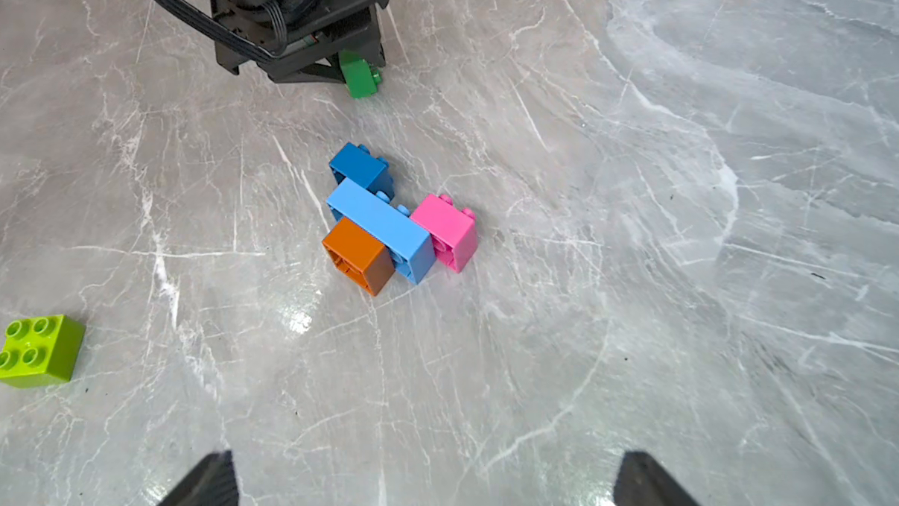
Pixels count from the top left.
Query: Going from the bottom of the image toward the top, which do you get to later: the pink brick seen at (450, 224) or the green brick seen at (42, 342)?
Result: the pink brick
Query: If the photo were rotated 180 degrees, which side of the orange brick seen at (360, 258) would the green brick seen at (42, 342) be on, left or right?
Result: right
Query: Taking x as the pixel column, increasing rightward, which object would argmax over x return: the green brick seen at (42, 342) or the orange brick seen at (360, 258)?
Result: the orange brick
